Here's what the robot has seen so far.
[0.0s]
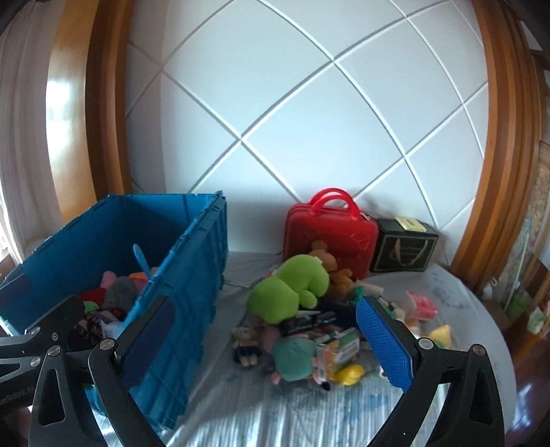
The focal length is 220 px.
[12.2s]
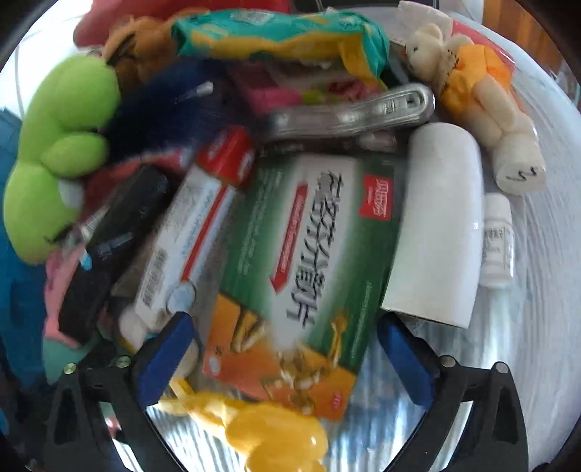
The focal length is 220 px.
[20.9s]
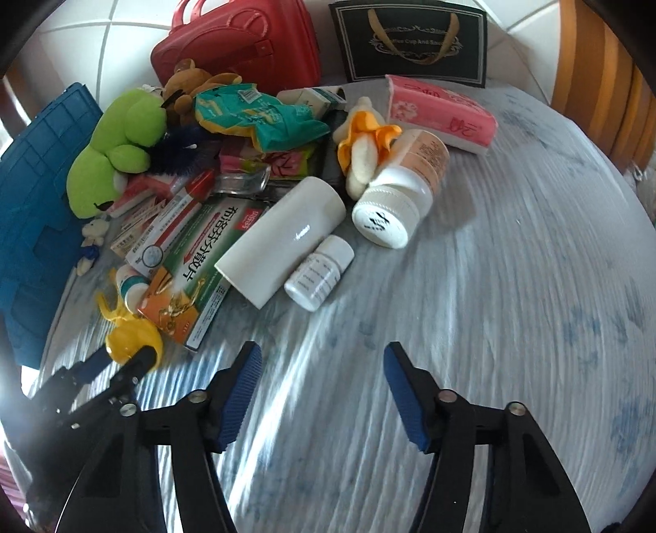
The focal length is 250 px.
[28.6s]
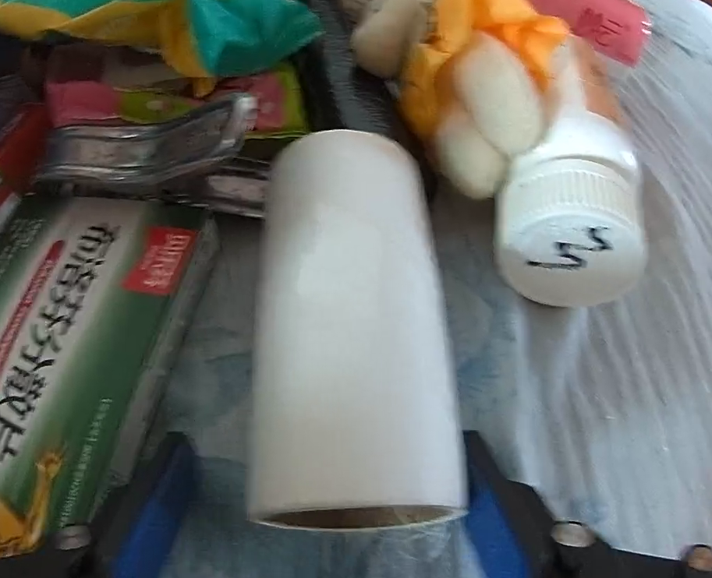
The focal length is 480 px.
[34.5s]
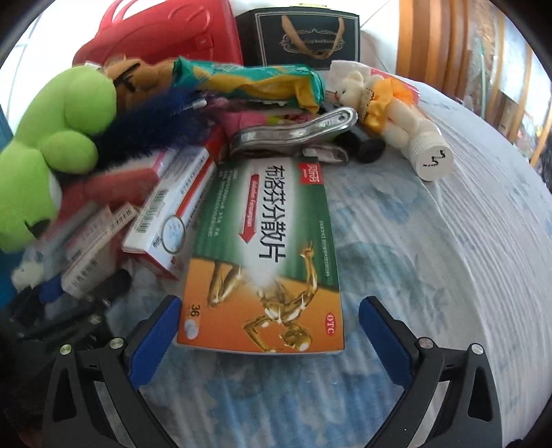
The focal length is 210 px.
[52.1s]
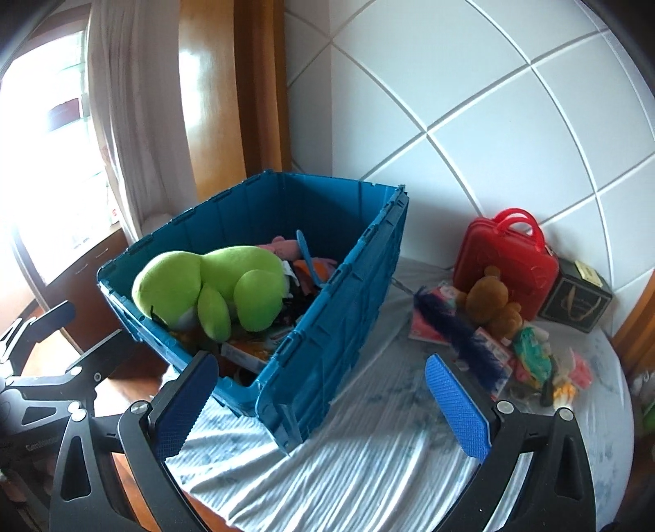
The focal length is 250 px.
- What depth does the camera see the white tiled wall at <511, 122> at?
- about 44.4 cm
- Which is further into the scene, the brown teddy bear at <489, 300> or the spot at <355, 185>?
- the spot at <355, 185>
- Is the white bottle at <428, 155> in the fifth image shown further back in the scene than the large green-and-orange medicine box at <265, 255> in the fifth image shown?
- yes
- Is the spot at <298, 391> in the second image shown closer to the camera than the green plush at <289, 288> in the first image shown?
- yes
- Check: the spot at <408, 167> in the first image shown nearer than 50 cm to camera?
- no
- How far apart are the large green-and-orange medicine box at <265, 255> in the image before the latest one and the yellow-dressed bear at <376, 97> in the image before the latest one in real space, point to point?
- about 17.9 cm
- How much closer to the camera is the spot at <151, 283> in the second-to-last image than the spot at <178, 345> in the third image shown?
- 5.4 cm
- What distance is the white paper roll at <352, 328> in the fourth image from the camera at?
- about 9.7 cm
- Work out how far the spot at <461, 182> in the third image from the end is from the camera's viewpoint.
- about 14.3 cm
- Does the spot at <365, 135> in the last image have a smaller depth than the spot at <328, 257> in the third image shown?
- no
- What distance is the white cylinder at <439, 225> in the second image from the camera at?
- about 7.3 cm
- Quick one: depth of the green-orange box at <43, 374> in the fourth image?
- about 11.1 cm
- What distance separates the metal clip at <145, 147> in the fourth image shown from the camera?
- about 12.6 cm
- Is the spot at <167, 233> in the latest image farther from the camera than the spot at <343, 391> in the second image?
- yes
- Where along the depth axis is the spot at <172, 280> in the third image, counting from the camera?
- about 19.7 cm
